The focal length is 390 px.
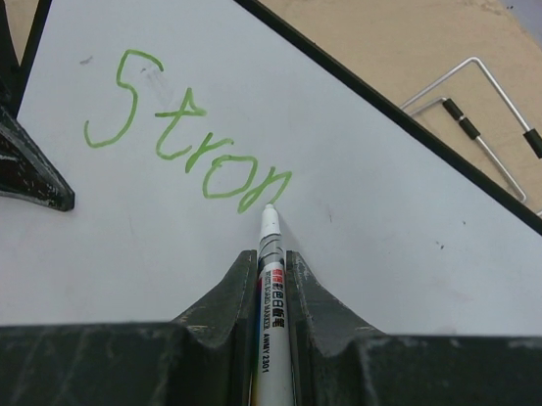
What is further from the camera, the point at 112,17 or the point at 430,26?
the point at 430,26

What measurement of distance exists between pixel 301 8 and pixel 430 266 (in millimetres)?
412

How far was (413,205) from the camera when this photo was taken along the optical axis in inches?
6.66

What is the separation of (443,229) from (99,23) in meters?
0.182

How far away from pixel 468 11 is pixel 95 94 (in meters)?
0.502

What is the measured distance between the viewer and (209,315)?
3.35 inches

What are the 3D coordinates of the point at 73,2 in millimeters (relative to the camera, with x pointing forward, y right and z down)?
(179, -91, -92)

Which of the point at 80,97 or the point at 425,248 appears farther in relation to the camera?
the point at 80,97

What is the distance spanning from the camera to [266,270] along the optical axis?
13.3 cm

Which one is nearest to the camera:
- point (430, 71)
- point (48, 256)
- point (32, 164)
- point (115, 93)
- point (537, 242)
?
point (537, 242)

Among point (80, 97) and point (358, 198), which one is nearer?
point (358, 198)

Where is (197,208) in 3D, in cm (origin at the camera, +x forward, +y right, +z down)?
(20.1, -3.8, 0.3)

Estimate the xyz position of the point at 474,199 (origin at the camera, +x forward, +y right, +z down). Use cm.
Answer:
(16.2, 8.6, -0.2)

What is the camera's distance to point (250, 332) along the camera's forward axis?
0.091 m

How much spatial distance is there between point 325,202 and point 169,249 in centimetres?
9.3

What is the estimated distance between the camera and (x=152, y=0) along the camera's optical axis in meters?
0.171

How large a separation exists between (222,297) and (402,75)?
43.9 centimetres

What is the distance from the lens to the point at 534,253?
159 millimetres

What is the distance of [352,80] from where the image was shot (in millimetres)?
163

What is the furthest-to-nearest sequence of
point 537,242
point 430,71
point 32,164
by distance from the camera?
point 430,71 > point 32,164 > point 537,242

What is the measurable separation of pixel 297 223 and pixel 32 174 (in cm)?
14.9

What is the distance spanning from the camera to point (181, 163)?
195 millimetres

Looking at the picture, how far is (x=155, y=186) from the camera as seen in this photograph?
0.203m
